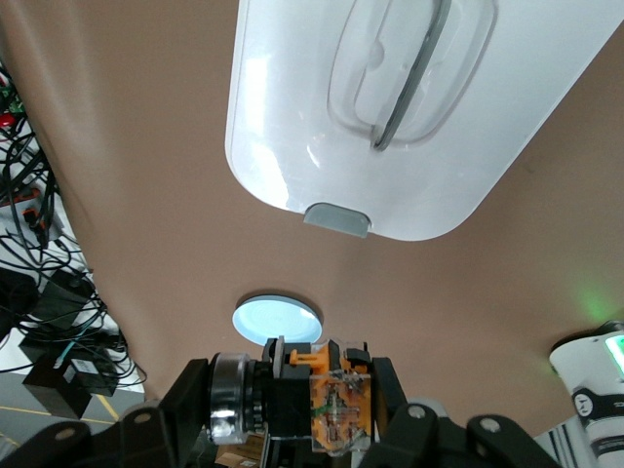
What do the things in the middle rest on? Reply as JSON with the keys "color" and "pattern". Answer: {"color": "brown", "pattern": "plain"}
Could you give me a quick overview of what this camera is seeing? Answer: The camera looks over a plain brown surface with a large glossy white object that has a grey handle, and a small pale round disc. A black gripper with orange and clear parts is at the bottom edge, and part of a white robot-like device with a green light is at the right. A tangle of black cables and dark boxes fills the left side.
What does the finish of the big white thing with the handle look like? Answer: Smooth and glossy
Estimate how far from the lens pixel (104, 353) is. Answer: 94.6 cm.
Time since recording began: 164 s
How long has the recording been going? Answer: 164 s
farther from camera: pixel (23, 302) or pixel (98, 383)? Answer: Pixel (98, 383).
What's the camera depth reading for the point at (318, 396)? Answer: 14.0 cm.
